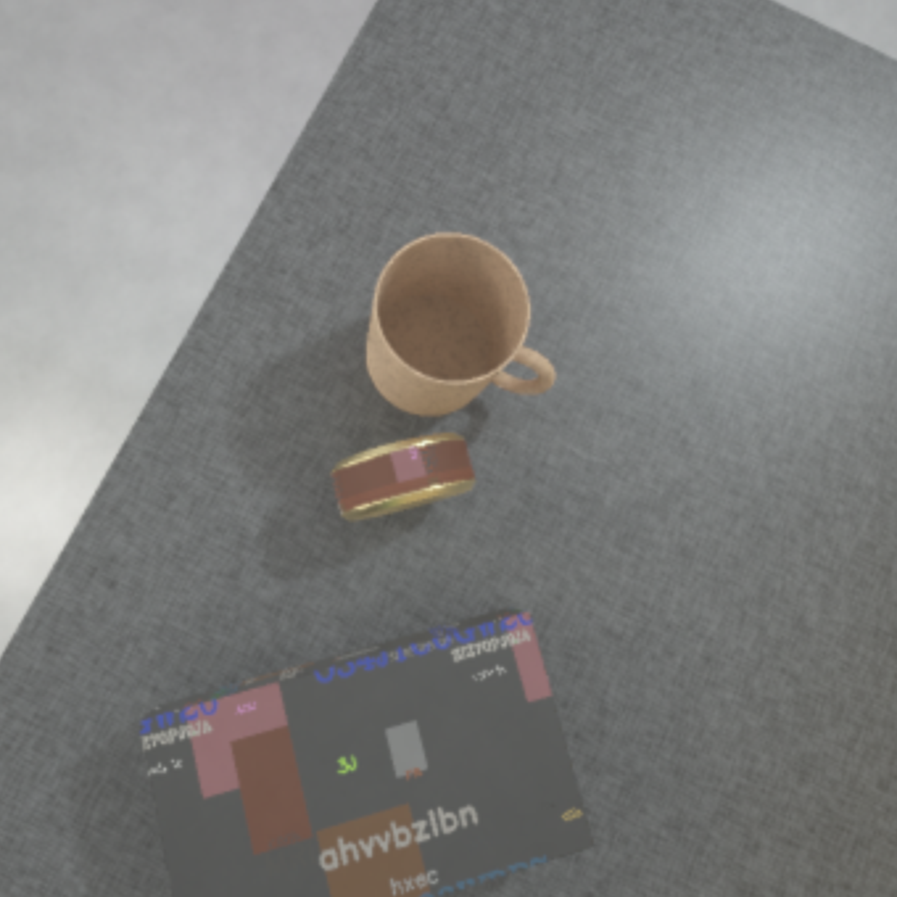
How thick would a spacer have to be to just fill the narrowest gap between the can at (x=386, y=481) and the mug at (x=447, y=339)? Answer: Roughly 0.8 in.
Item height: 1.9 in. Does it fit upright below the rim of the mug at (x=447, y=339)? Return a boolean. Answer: True
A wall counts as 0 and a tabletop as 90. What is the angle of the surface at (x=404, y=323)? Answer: Roughly 90 deg.
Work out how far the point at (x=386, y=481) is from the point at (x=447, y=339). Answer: Roughly 5.5 in.
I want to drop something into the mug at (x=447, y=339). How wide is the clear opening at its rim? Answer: Roughly 3.4 in.
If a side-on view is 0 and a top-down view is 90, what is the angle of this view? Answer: Roughly 79 deg.
